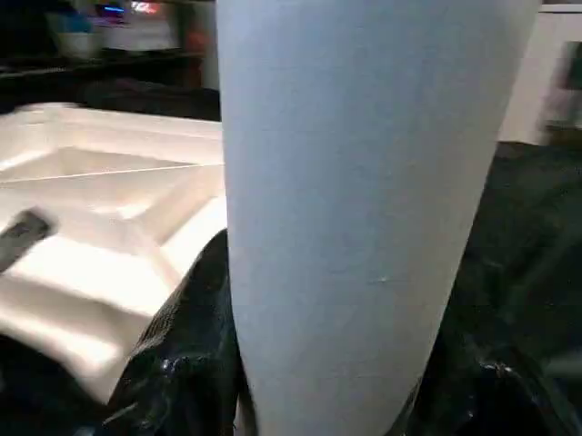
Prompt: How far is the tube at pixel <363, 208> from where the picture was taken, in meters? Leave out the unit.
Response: 0.05

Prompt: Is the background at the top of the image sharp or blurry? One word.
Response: Blurry

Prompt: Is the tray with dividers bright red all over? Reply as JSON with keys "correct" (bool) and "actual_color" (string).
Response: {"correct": false, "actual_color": "white"}

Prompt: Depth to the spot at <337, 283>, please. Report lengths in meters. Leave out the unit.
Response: 0.06

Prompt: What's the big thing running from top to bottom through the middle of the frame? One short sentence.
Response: It's a smooth, pale grey object that looks like a cylinder and narrows toward the bottom.

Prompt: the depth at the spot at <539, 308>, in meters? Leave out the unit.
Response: 0.22

